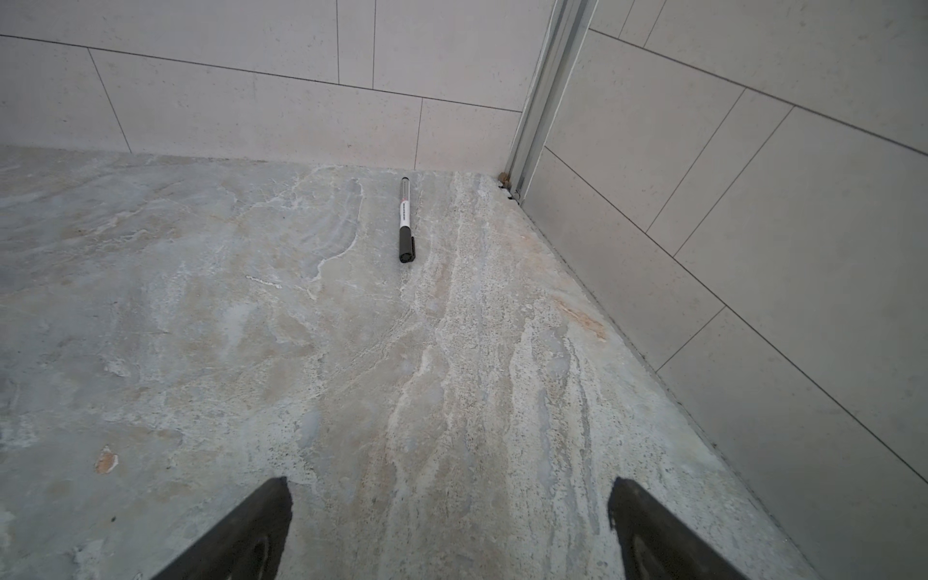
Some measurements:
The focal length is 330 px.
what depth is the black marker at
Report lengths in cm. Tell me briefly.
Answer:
Maybe 29.9 cm.
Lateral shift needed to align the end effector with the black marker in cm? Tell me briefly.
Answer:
Around 4.6 cm left.
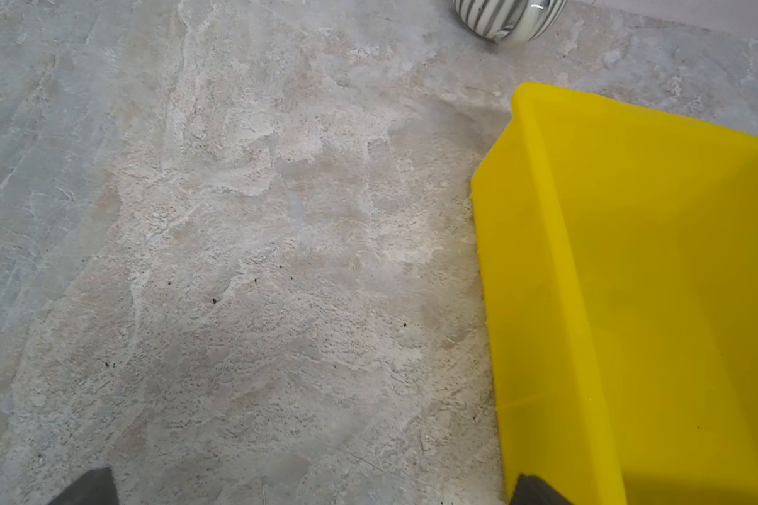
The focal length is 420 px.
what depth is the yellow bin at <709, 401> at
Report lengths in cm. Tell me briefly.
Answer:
Maybe 25.1 cm.
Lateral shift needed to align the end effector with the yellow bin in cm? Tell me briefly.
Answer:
Around 22.9 cm right.
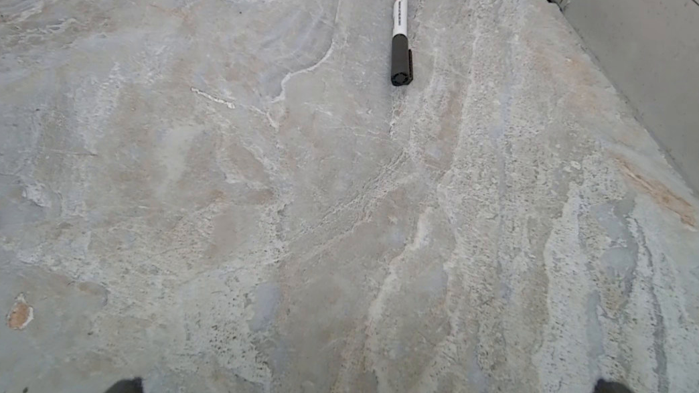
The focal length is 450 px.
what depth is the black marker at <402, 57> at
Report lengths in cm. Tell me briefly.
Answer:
Maybe 29.5 cm.
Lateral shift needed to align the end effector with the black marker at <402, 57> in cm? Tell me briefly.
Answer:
Around 1.6 cm right.
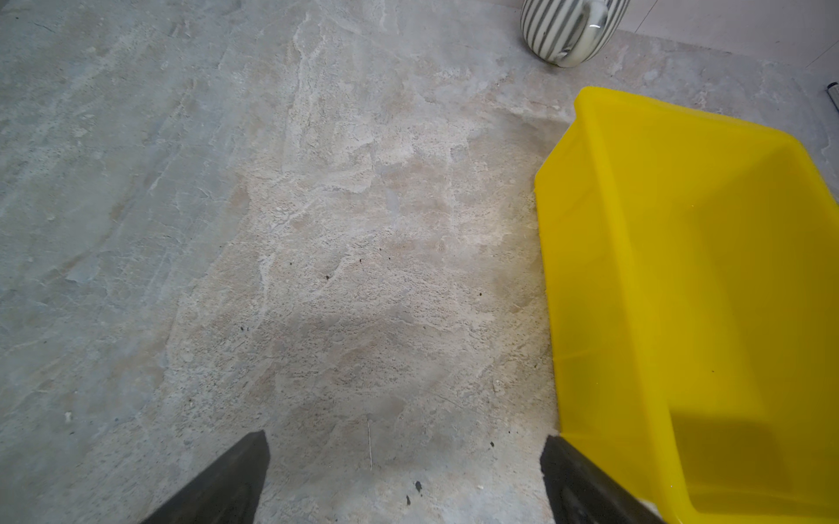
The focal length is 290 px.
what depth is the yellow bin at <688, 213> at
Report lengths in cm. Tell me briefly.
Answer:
Maybe 26.8 cm.
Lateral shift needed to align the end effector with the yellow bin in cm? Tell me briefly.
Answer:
Around 25.2 cm right.
